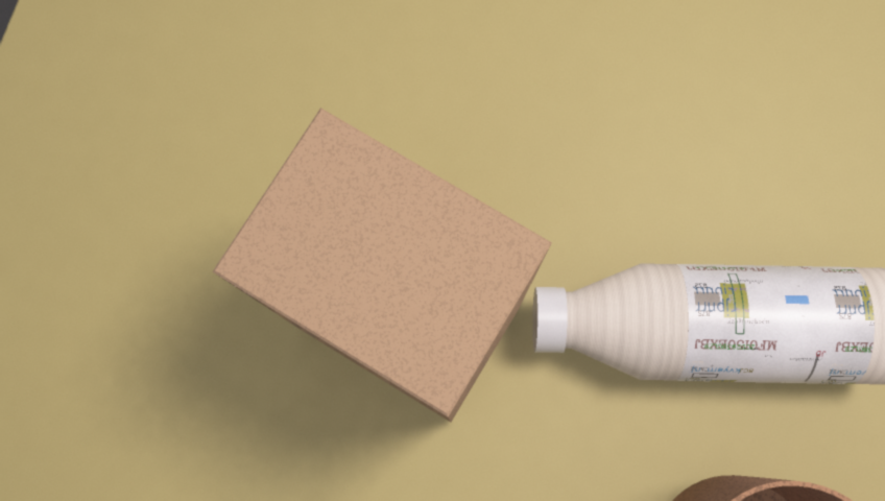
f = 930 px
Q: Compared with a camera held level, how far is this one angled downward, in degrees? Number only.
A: 79
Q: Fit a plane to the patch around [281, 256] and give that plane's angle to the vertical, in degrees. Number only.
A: 90
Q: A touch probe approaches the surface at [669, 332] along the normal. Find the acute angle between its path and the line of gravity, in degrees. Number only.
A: 16
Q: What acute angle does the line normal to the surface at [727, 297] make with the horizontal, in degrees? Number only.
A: 73
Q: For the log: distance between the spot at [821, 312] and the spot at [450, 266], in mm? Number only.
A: 195
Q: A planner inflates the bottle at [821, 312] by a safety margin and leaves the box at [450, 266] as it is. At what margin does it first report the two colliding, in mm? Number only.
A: 6
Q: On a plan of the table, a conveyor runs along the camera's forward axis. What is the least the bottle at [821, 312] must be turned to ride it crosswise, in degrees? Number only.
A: 1
